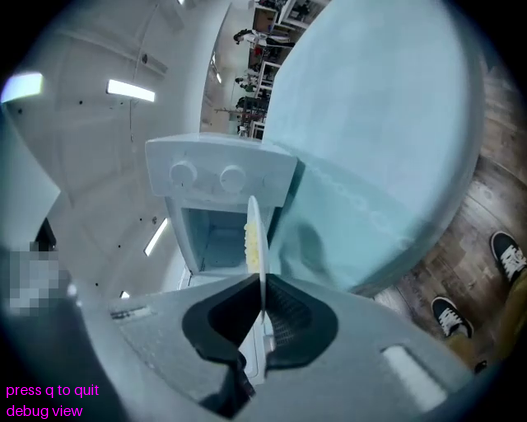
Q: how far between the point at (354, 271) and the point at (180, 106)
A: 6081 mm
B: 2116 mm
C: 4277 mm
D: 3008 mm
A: C
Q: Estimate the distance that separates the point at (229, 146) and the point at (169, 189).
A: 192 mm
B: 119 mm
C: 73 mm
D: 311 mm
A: B
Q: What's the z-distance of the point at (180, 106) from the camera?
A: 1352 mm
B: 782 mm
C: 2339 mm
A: C
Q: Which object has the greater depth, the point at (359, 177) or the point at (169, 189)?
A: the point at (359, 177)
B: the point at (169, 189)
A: B
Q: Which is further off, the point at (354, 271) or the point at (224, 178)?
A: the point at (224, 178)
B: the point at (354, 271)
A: A
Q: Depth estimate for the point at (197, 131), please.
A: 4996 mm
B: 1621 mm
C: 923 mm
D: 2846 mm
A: D
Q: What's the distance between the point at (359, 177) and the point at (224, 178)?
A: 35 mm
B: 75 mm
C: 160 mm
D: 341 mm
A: C
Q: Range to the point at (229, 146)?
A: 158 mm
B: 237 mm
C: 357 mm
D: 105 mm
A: A
